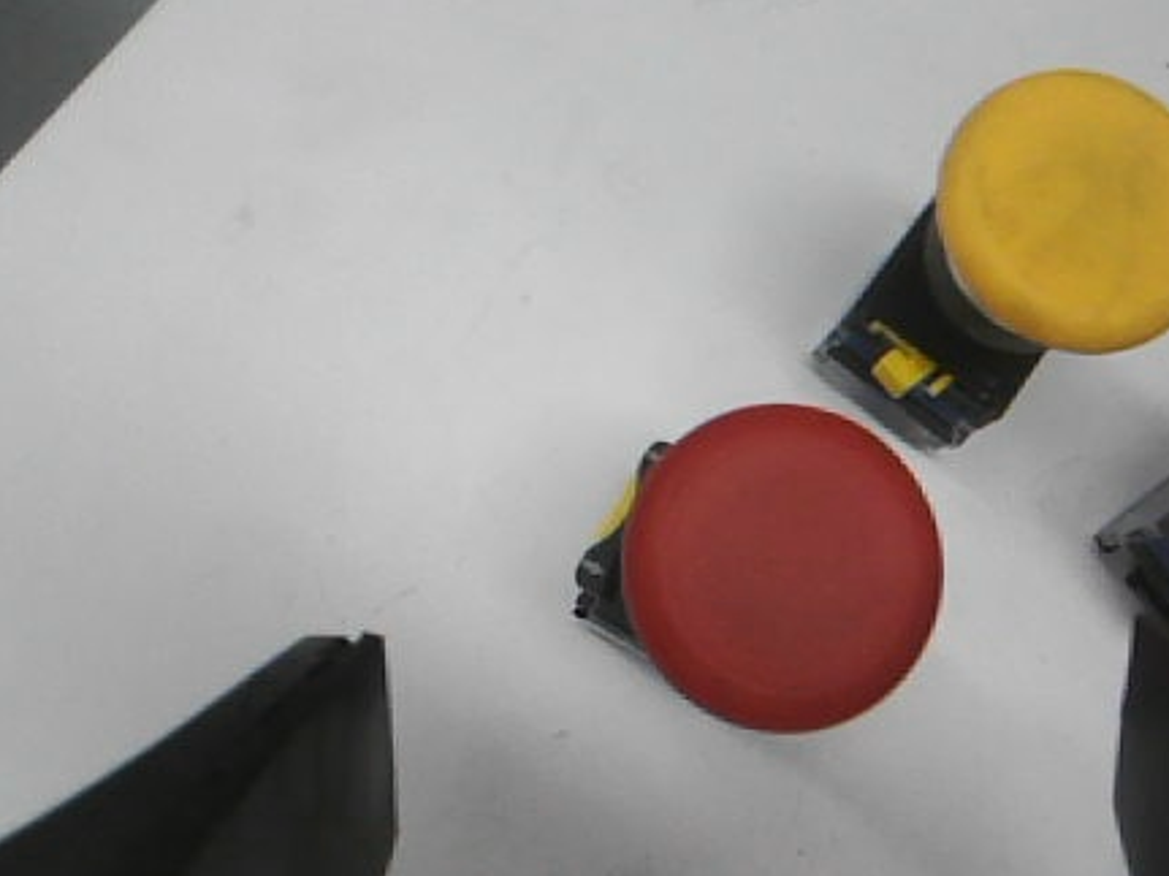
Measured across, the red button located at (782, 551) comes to 1.5 inches.
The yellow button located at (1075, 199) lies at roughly 6.8 inches from the camera.
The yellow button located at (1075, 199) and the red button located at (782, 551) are 2.4 inches apart.
